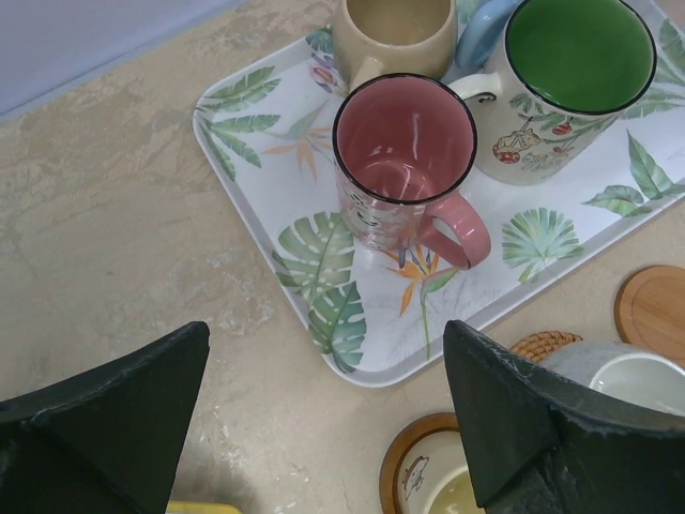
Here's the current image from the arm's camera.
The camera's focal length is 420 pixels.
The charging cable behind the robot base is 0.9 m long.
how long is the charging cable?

0.9 m

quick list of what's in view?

Several mugs and cups, a white tray with a leaf print, round wooden pieces, something woven, a bit of something yellow and the two dark gripper fingers, all over a beige surface.

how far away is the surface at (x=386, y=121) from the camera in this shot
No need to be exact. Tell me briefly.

I'd estimate 0.28 m.

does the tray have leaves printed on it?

Yes, it has green leaves printed on it.

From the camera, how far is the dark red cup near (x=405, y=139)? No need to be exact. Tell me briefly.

Around 0.29 m.

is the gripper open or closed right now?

it's open

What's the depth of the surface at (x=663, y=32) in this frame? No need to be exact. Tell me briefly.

0.40 m.

